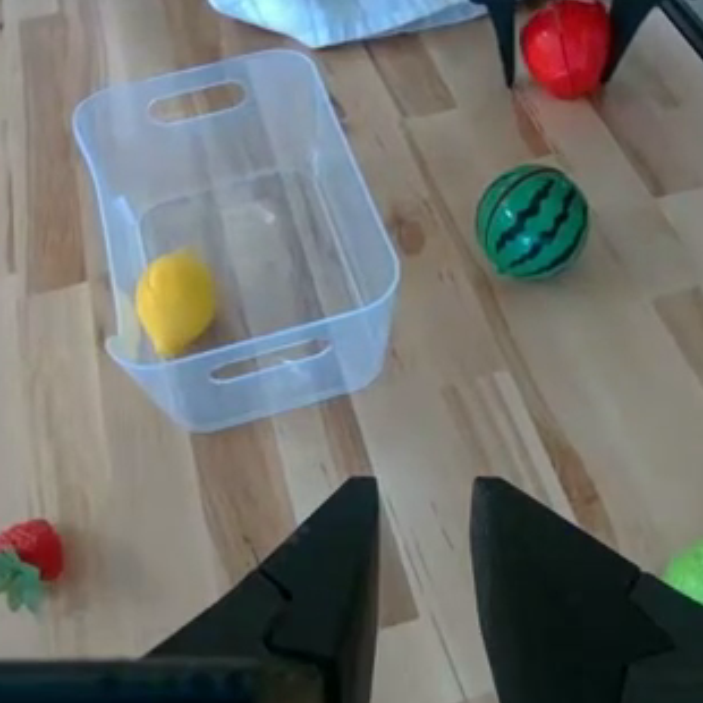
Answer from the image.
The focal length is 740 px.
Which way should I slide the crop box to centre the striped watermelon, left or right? right
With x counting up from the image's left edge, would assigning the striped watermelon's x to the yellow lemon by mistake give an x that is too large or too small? too large
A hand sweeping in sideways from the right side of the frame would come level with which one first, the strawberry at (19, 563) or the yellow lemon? the yellow lemon
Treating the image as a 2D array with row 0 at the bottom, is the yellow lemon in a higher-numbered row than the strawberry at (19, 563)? yes
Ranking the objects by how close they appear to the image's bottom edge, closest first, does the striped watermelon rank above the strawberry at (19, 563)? no
